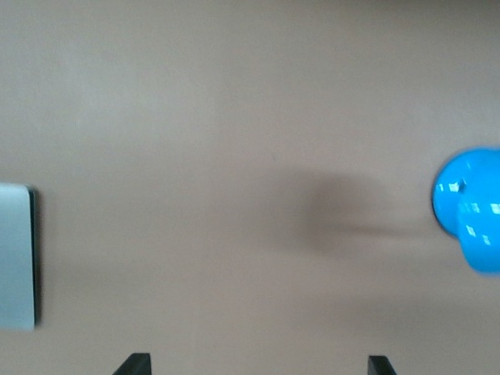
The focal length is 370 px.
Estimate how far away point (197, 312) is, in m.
0.56
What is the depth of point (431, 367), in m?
0.60
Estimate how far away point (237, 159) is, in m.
0.52
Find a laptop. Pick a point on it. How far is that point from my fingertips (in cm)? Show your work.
Where the fingertips would meet: at (263, 363), depth ≈ 16.4 cm
Laptop: at (6, 254), depth ≈ 51.8 cm
Ahead = object depth - fingertip depth = 51.8 - 16.4 = 35.4 cm
Right of the fingertips ≈ -38.9 cm
Down from the fingertips ≈ -2.3 cm
Distance = sqrt(ahead^2 + right^2 + down^2) = sqrt(35.4^2 + (-38.9)^2 + (-2.3)^2) = 52.6 cm
